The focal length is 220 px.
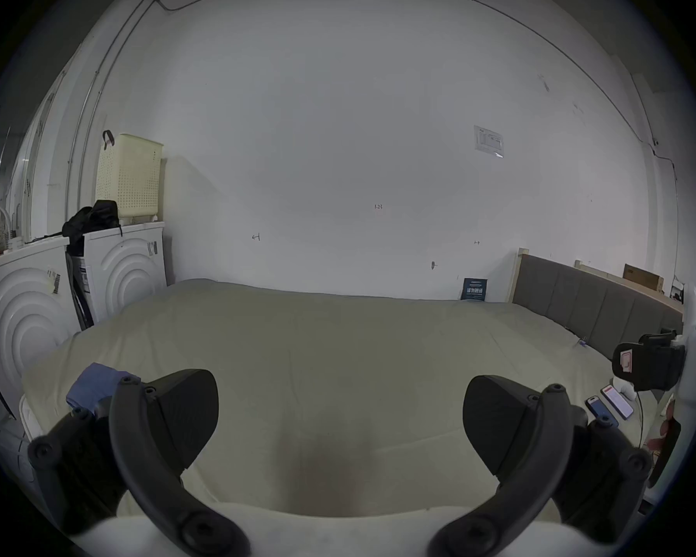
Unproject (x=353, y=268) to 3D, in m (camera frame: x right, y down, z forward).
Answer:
(0.027, -0.050, 1.159)

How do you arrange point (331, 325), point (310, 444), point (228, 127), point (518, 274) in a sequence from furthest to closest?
point (518, 274) > point (228, 127) > point (331, 325) > point (310, 444)

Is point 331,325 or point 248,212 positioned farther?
point 248,212

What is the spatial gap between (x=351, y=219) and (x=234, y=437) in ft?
3.337

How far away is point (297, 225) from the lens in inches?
43.14

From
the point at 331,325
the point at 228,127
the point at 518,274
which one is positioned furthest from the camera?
the point at 518,274

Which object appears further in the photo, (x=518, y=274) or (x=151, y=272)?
(x=518, y=274)

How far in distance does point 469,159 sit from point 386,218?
0.626m

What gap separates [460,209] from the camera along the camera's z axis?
109.1cm

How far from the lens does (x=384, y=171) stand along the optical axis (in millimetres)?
1035

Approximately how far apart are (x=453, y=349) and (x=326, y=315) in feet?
1.602

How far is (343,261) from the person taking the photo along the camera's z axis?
3.766ft

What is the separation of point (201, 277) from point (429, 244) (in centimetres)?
135.7

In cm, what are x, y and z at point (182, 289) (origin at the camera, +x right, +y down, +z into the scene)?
(-85.9, 6.2, 93.2)

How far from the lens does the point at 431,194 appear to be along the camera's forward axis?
42.08 inches

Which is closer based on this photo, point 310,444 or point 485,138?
point 310,444

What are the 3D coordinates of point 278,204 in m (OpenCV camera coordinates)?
(-0.363, -0.382, 1.065)

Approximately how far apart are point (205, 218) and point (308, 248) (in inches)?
25.56

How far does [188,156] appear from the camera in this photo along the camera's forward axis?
3.165 feet

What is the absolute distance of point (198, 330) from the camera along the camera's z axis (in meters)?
0.607

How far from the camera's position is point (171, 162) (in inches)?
37.88

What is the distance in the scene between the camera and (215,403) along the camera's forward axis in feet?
0.244

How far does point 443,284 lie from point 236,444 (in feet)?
3.955
